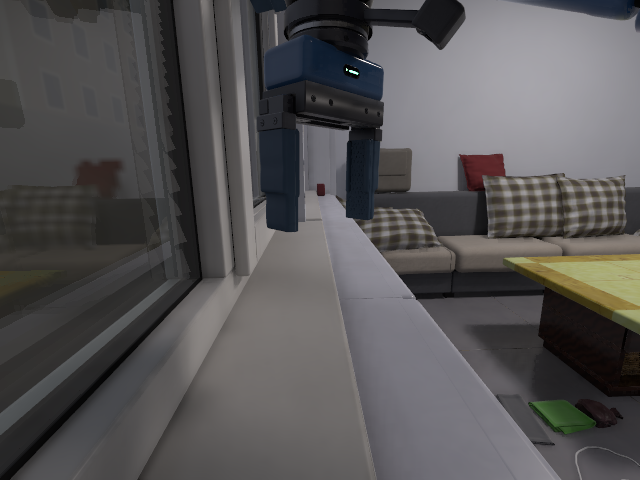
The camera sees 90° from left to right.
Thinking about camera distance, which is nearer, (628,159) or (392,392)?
(392,392)

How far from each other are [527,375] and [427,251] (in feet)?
3.135

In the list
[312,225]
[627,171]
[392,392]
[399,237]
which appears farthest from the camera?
[627,171]

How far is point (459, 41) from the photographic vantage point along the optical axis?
8.229 ft

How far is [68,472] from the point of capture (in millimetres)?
147

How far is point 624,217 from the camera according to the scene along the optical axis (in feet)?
8.088

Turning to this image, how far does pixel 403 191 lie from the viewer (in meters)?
2.613

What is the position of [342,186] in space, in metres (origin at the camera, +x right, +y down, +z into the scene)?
(0.191, -0.454, 2.732)

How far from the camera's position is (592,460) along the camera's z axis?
105.9 centimetres

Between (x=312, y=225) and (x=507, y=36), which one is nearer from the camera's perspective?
(x=312, y=225)

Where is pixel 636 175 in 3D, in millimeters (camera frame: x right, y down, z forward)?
(2730, -556, 2779)

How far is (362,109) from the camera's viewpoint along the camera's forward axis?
0.262m

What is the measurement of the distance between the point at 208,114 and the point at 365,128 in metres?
0.180

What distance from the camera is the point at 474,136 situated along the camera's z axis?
8.760ft

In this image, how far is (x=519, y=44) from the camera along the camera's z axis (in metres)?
2.524

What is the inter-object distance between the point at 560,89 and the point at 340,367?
10.787 feet

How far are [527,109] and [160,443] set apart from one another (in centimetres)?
324.6

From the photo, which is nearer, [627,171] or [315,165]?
[315,165]

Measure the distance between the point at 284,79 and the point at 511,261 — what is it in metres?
1.819

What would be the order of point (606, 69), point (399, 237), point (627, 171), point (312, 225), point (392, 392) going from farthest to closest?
1. point (627, 171)
2. point (606, 69)
3. point (399, 237)
4. point (312, 225)
5. point (392, 392)

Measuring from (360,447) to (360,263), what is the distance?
52.2 cm

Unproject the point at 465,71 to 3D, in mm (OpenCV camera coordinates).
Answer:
(1155, -1337, 2557)

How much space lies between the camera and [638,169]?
2768 mm
